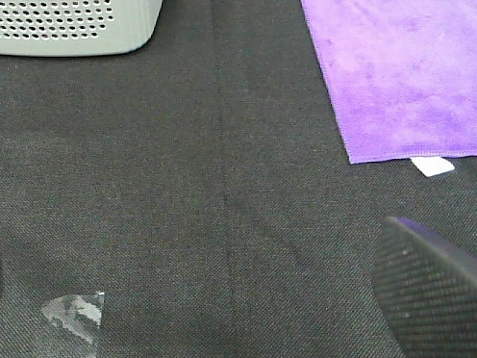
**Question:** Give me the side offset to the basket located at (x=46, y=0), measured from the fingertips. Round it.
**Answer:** 12 centimetres to the left

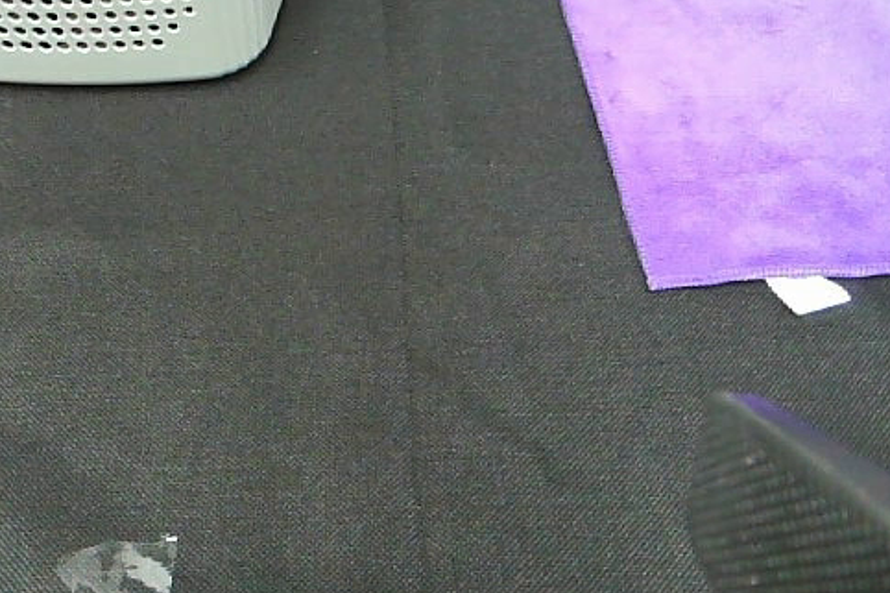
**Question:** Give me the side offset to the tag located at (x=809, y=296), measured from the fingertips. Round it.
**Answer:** 22 centimetres to the right

